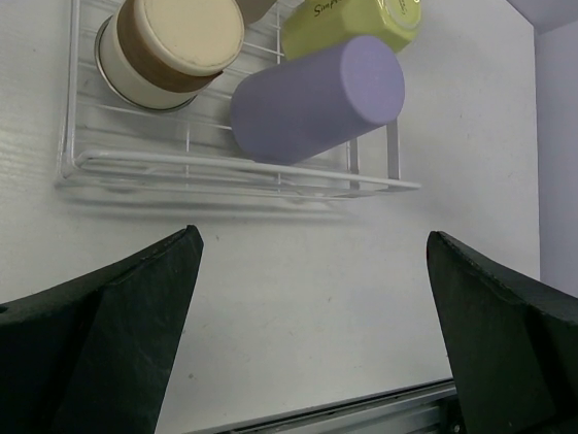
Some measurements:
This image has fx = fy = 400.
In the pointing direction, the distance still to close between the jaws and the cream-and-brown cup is 13.0 cm.
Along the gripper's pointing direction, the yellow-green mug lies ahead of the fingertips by 22.1 cm.
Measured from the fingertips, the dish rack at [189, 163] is 10.0 cm away.
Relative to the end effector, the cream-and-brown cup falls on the left.
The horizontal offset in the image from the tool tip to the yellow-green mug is 3.8 cm right.
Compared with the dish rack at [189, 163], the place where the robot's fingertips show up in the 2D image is lower.
